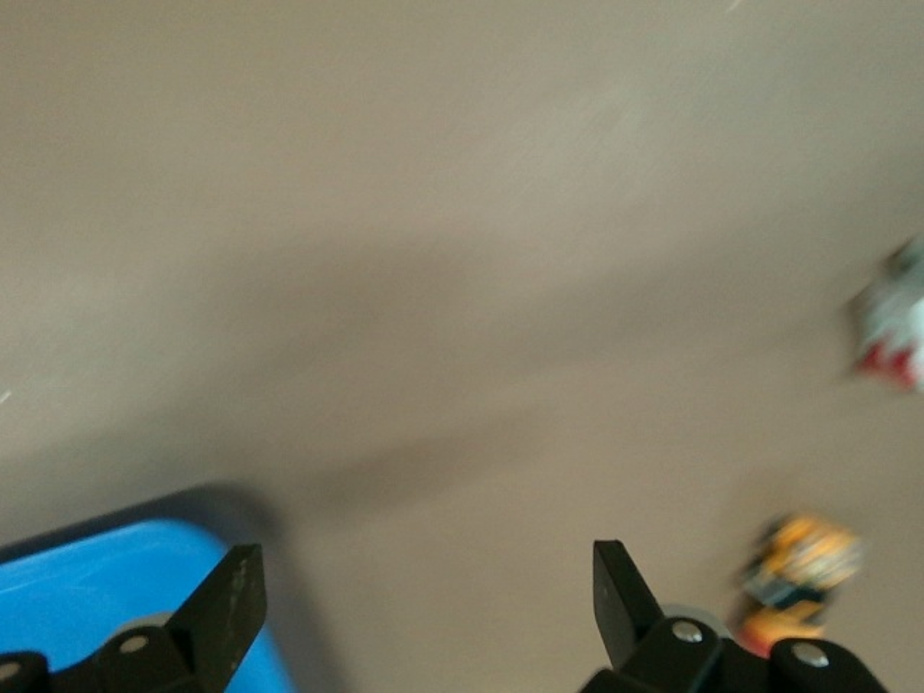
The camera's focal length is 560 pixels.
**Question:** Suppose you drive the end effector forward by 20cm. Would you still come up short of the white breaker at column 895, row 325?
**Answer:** no

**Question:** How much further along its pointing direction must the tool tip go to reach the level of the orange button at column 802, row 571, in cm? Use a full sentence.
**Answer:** The fingertips would come level with the orange button at column 802, row 571 after a forward move of 12.1cm.

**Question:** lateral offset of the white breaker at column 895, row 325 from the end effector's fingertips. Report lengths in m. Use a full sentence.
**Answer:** For the fingers to line up with the white breaker at column 895, row 325, the hand should shift 0.223m right.

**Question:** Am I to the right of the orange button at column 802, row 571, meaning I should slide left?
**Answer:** no

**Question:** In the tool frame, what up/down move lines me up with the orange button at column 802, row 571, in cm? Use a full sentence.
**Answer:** In gripper coordinates, the vertical correction needed to align with the orange button at column 802, row 571 is 7.3cm down.

